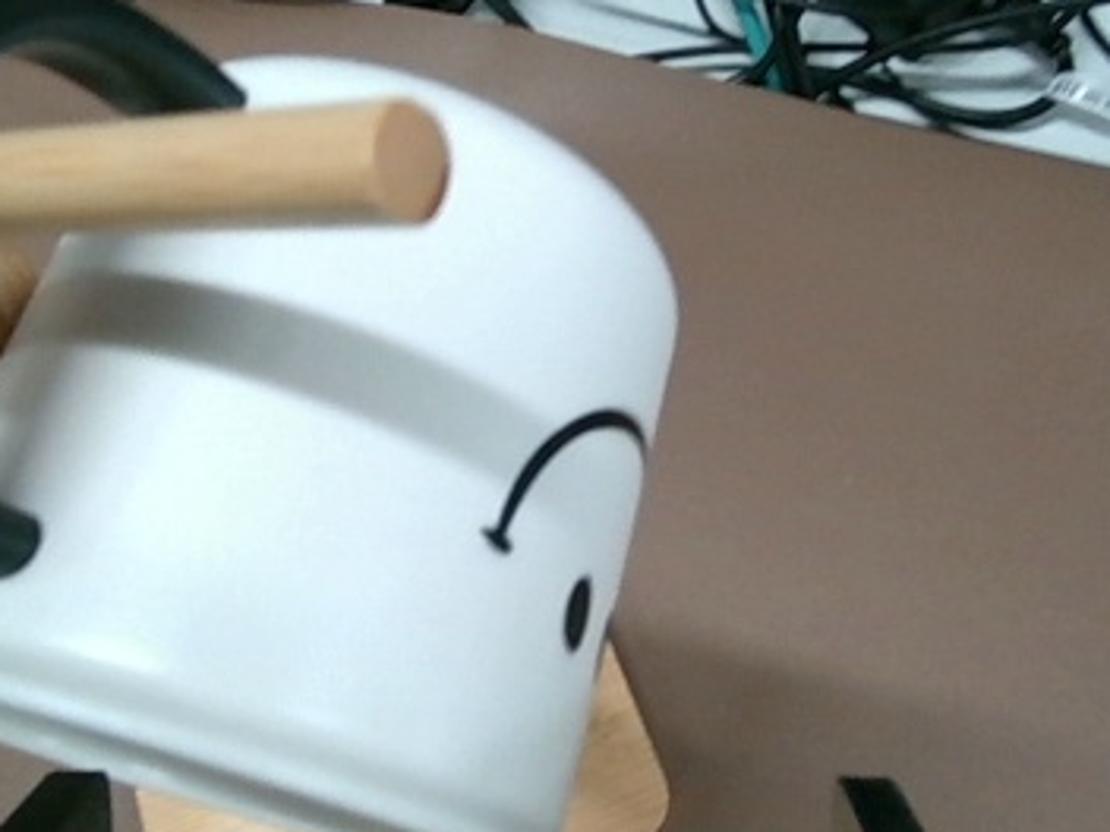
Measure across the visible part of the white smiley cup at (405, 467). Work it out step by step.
Actual size ≈ 7.8 cm
Endpoints: (5, 353), (629, 532)
Size in pixels = √((629 - 5)² + (532 - 353)²) = 649 px
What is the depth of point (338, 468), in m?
0.126
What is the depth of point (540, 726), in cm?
13.6
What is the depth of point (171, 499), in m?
0.122
